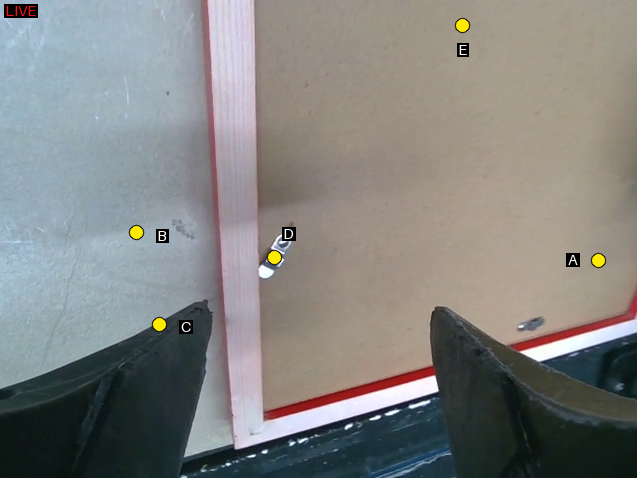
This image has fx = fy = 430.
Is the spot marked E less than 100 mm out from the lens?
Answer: No.
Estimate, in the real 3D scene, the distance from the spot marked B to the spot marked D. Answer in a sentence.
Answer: The spot marked D lies at a distance from the spot marked B of about 63 mm.
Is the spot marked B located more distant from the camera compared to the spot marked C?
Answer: Yes.
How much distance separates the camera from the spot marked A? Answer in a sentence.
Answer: The camera sees the spot marked A at a depth of 309 mm.
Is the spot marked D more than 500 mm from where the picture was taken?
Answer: No.
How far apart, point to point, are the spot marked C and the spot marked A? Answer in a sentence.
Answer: A string stretched from the spot marked C to the spot marked A would measure 318 mm.
